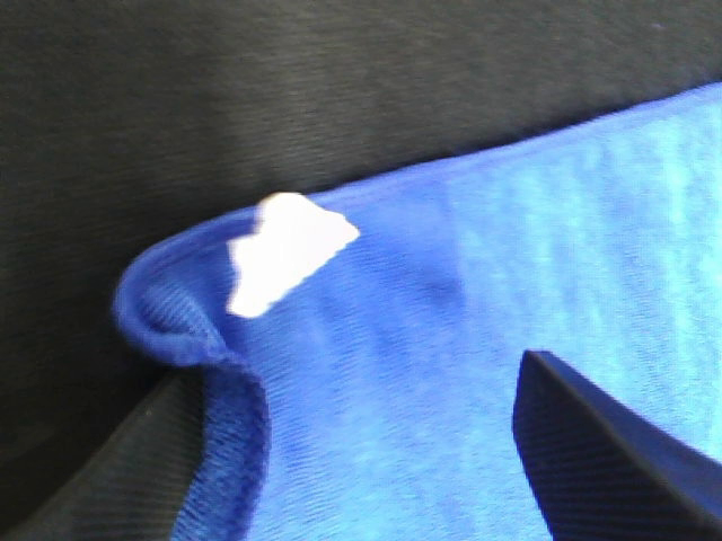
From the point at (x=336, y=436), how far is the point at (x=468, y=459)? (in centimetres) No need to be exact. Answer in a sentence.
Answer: The actual distance between the point at (x=336, y=436) and the point at (x=468, y=459) is close to 4 centimetres.
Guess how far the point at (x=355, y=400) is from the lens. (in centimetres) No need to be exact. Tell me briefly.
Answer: The depth of the point at (x=355, y=400) is 14 centimetres.
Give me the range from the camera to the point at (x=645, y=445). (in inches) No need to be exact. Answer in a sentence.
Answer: The estimated depth of the point at (x=645, y=445) from the camera is 3 inches.
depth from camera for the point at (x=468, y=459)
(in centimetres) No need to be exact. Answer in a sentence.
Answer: The distance between the lens and the point at (x=468, y=459) is 16 centimetres.
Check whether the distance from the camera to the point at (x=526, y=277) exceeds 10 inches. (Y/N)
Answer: N
